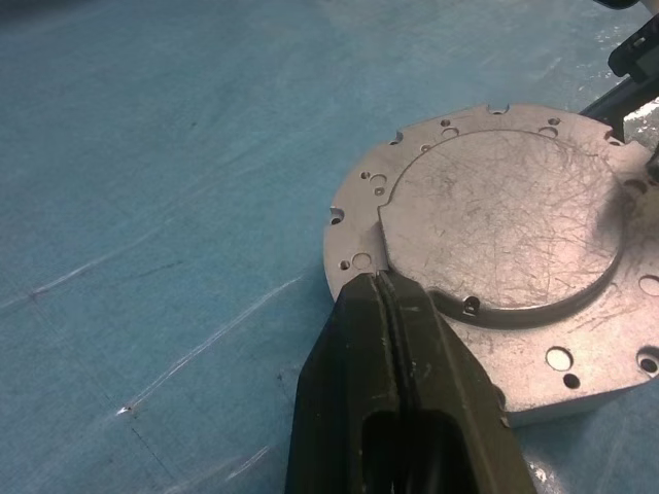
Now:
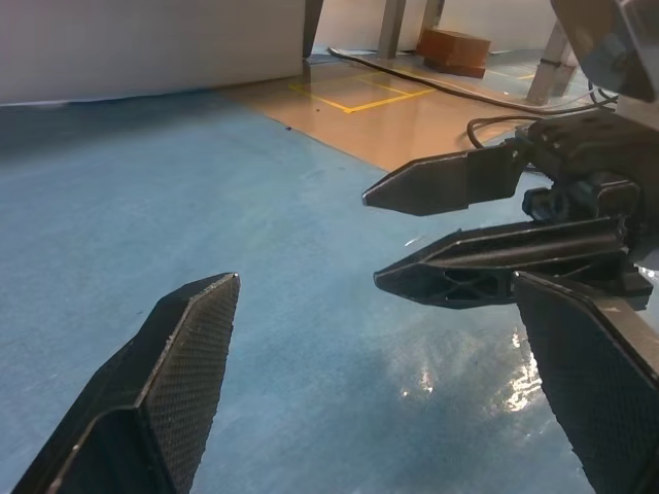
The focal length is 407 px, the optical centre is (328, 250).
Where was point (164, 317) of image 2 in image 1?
on the gripper
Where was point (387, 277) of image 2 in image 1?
moved
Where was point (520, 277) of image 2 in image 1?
on the gripper
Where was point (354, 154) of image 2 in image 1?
out of view
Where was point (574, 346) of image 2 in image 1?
on the gripper
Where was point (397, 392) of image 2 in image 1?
hidden
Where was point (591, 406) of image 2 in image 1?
on the gripper
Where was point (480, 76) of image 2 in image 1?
out of view
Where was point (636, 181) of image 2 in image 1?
out of view
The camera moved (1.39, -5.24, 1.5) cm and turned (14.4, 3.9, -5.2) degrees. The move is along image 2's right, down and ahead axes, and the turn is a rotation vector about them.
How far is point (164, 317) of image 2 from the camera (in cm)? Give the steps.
Match in image 1: it moves with the camera, so can't triangulate
Depth by eye ≈ 7.4 cm
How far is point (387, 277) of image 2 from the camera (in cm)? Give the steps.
Match in image 1: it moved, so can't triangulate
Depth by eye ≈ 13.2 cm
